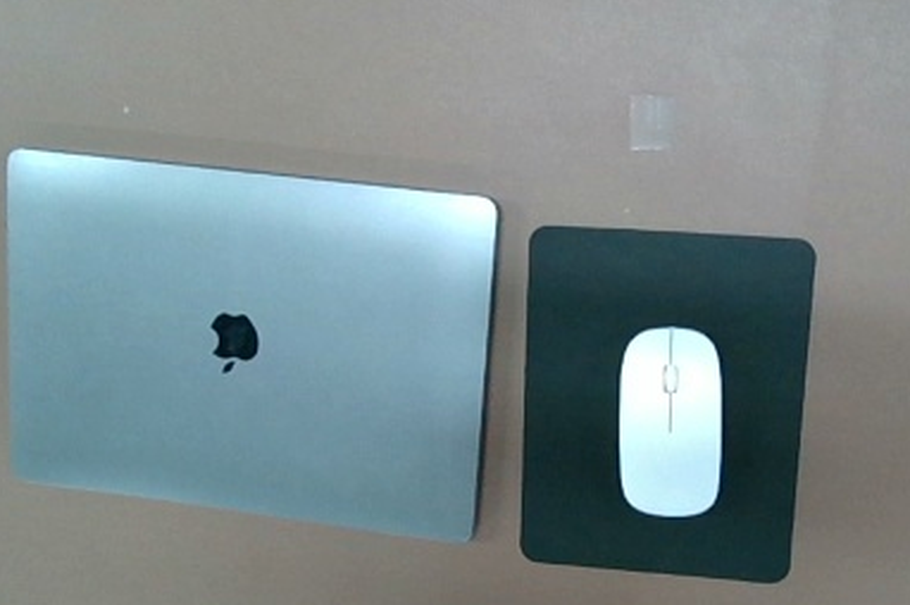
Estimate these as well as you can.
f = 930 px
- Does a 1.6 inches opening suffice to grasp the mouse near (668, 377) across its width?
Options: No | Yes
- No
